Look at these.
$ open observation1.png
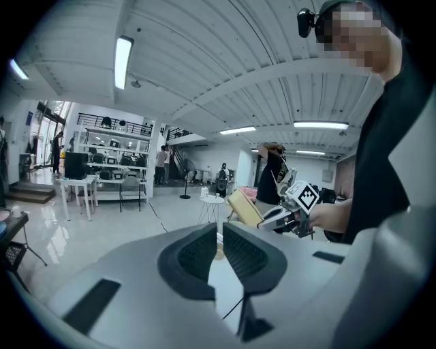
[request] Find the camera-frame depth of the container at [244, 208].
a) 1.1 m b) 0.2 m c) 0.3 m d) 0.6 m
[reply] c)
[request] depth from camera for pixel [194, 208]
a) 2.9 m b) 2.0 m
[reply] a)
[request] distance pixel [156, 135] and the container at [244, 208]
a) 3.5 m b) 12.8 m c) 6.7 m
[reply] a)
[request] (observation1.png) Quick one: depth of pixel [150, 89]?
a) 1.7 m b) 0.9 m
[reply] a)
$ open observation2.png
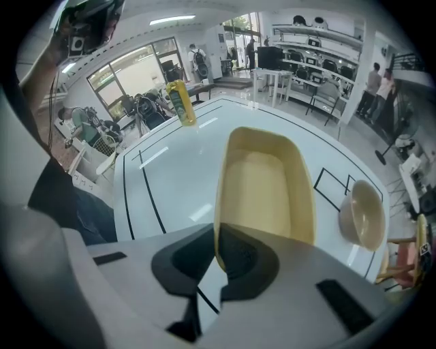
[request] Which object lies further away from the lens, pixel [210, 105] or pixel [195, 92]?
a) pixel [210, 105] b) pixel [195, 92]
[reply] b)
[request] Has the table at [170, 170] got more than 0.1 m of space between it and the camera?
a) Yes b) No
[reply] a)
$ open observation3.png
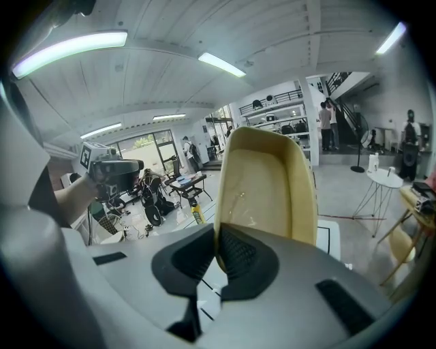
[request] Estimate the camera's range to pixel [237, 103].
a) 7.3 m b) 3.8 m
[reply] a)
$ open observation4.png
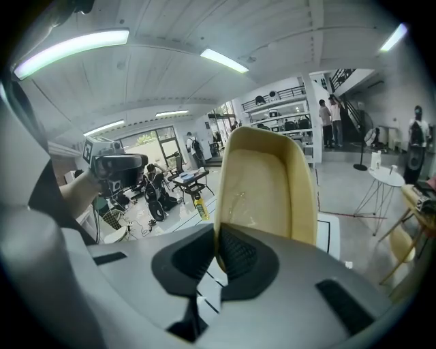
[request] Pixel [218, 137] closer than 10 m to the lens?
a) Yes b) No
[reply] a)
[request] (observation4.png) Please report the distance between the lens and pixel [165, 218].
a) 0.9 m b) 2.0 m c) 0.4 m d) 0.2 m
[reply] b)
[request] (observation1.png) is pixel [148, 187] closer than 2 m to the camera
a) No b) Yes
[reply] a)
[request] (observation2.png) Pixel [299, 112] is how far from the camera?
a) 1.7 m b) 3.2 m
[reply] a)
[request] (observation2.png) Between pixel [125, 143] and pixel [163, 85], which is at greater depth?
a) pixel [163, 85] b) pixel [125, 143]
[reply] a)
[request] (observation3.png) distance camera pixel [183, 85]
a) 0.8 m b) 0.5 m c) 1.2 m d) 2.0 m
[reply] d)
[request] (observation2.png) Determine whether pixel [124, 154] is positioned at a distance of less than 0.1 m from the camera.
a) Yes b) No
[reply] b)
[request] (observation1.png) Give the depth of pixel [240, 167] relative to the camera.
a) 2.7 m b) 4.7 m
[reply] b)
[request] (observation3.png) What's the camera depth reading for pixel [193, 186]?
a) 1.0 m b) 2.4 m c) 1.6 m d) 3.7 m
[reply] b)
